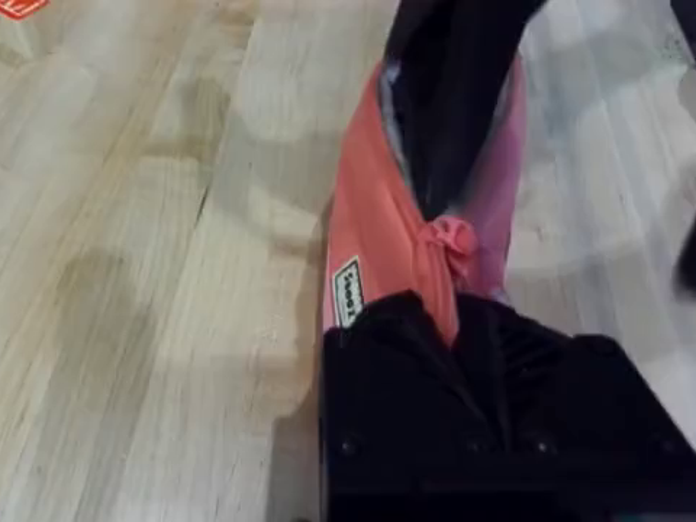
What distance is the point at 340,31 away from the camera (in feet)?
1.399

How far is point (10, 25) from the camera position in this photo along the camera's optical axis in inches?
13.10

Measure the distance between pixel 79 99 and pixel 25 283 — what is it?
0.466ft

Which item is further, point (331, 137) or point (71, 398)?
point (331, 137)

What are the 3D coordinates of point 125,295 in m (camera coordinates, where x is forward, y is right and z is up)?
(0.270, -0.117, -0.018)

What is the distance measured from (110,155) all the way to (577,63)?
37.7 centimetres

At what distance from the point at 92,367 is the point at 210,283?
7.3 cm

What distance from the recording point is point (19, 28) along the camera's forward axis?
332 millimetres

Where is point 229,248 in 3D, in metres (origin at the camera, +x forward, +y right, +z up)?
(0.297, -0.068, 0.007)

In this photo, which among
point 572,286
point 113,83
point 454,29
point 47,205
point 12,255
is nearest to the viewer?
point 454,29

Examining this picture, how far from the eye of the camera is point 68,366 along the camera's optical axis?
24.5 cm

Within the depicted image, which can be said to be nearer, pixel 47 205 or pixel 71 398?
pixel 71 398

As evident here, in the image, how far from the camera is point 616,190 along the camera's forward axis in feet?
1.245

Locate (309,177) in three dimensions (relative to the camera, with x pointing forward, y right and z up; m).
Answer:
(0.337, -0.025, 0.053)

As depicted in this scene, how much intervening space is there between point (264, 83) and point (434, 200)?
22.0 cm

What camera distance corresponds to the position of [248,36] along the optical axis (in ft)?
1.326

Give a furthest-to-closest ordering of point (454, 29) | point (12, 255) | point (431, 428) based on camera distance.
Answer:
point (12, 255) > point (454, 29) > point (431, 428)

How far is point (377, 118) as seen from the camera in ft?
0.754

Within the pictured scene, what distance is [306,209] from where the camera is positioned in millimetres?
323

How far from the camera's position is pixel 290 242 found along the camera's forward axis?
30.7 cm

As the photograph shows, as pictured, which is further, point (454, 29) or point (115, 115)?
point (115, 115)

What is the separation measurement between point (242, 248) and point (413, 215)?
125mm

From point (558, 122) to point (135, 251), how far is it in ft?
1.042
